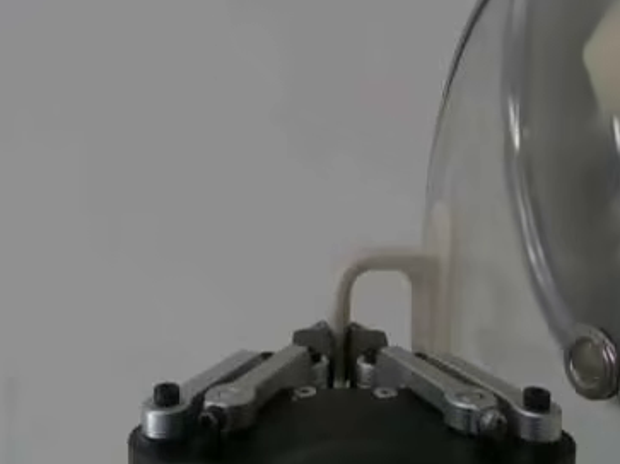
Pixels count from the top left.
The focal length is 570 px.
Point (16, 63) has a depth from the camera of 49.3 centimeters.
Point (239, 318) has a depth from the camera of 51.1 centimeters.
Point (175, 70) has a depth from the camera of 49.3 centimeters.
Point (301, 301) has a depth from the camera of 50.8 centimeters.
